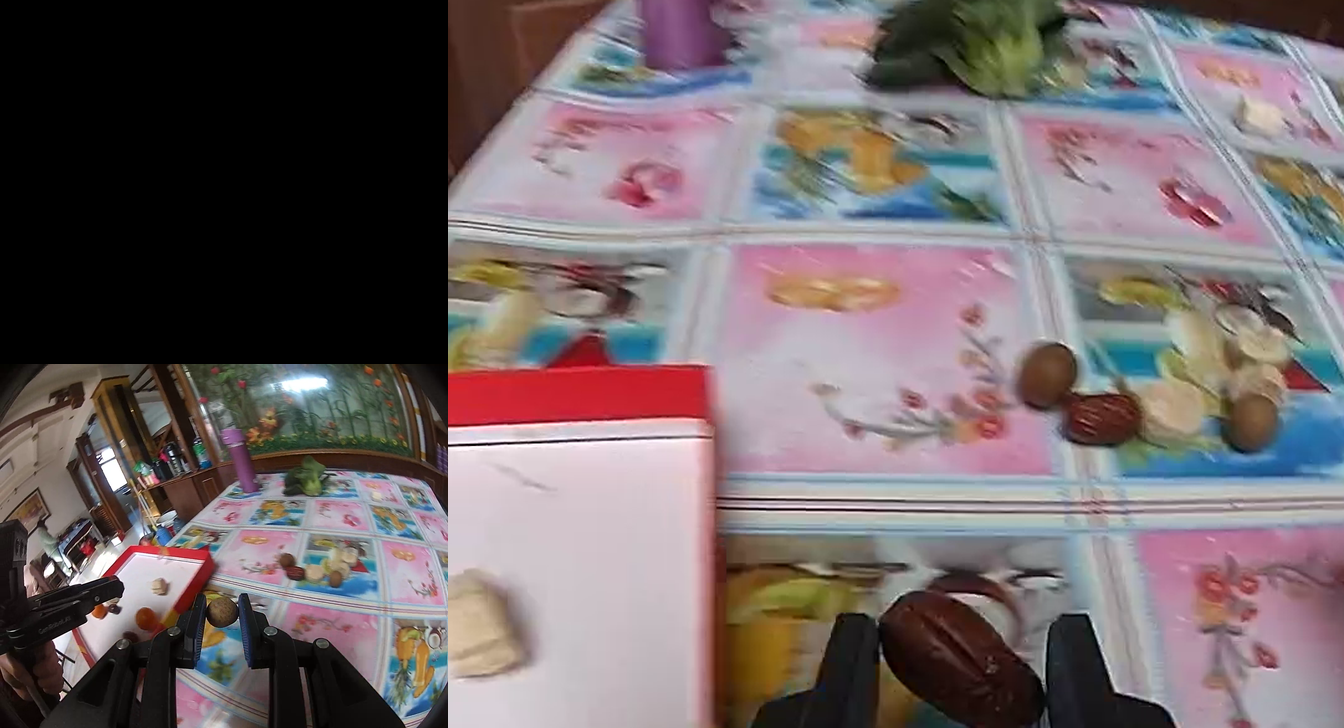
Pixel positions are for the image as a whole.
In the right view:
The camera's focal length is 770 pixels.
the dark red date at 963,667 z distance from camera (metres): 0.12
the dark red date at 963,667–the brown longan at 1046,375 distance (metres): 0.16
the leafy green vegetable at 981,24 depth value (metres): 0.42
